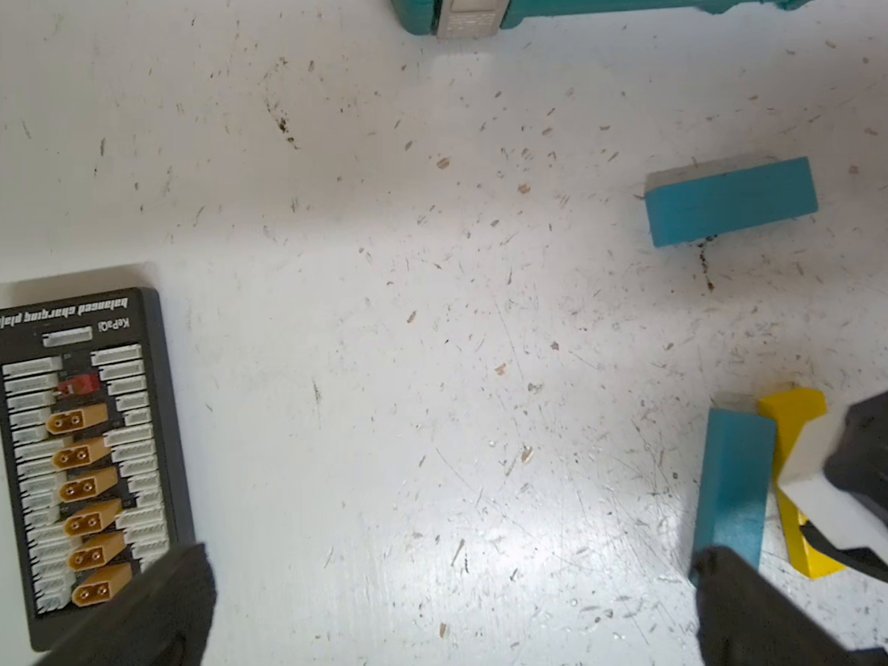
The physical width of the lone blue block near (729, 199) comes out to 3 cm.
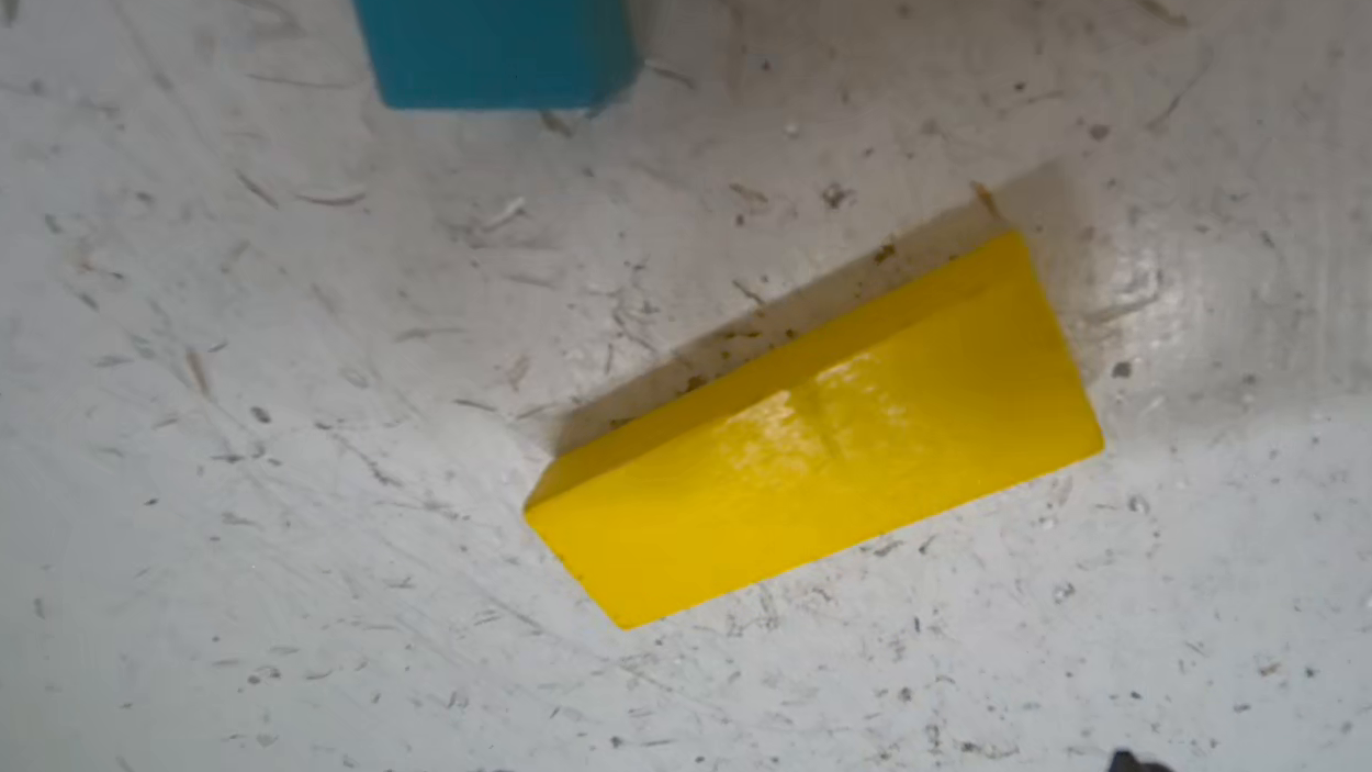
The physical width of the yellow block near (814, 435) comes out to 3 cm.
